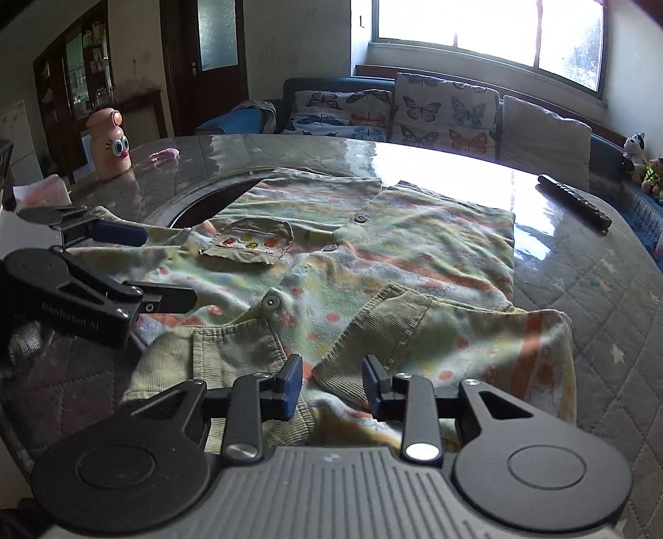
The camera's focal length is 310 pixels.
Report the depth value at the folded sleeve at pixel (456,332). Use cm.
about 20 cm
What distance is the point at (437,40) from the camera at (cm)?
about 181 cm
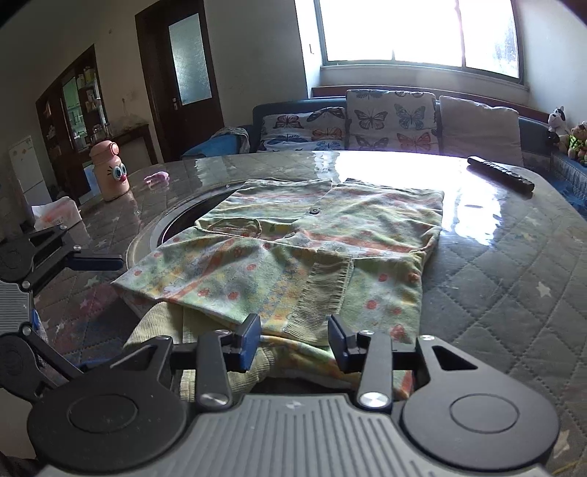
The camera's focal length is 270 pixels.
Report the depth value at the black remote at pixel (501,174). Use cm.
about 41 cm
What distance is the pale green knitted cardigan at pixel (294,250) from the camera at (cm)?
about 27 cm
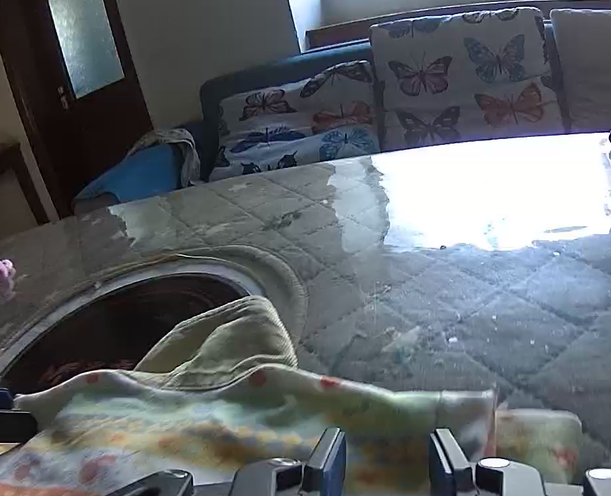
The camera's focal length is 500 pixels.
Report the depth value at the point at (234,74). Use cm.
about 194 cm
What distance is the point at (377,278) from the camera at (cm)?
about 31 cm
